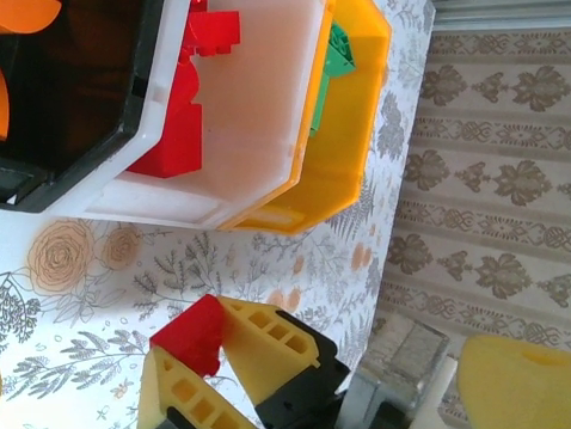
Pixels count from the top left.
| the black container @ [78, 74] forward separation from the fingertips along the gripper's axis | 11.2 cm |
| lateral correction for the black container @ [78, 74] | left: 5.7 cm |
